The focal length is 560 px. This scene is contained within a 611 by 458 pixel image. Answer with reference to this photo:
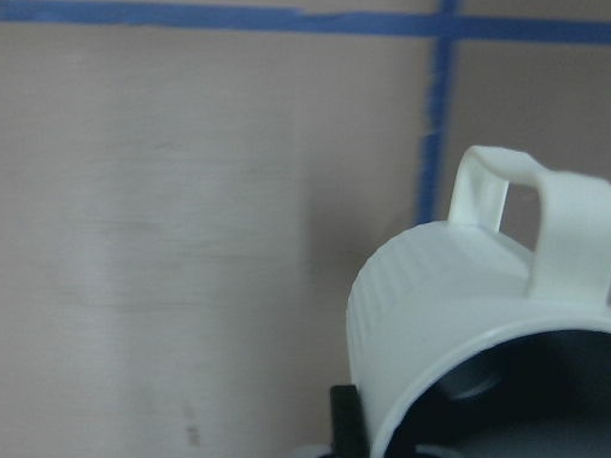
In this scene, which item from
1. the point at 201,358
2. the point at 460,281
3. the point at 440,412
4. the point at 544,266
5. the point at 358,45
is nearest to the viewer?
the point at 544,266

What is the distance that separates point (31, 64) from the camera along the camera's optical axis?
0.242 metres

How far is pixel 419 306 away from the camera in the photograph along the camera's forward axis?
0.517 ft

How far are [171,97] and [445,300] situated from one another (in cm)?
15.4

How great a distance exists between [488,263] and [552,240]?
35 mm

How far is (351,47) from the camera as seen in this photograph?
0.241 metres

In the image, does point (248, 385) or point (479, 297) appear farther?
point (248, 385)

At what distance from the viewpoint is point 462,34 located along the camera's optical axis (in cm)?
24.0

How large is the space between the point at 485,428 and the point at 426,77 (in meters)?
0.146

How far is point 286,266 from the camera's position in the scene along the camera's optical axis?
260 millimetres

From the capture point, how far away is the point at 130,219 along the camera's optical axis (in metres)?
0.255

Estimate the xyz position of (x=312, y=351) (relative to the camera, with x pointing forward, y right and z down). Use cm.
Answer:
(26.8, 0.3, 5.8)

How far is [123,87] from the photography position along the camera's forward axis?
24.4cm

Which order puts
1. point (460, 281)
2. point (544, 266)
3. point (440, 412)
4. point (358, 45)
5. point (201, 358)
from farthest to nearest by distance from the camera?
point (201, 358)
point (358, 45)
point (440, 412)
point (460, 281)
point (544, 266)

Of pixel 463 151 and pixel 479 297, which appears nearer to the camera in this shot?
pixel 479 297

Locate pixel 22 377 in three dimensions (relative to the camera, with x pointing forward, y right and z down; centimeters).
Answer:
(26.9, -13.4, 7.1)

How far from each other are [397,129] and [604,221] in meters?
0.128

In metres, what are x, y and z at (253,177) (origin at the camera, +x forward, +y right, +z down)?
(0.252, -0.023, -0.023)

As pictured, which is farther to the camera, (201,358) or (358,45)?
(201,358)

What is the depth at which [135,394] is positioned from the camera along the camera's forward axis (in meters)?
0.271

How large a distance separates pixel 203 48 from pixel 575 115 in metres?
0.167

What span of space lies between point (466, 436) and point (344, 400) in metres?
0.077

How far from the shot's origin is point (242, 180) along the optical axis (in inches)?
9.92
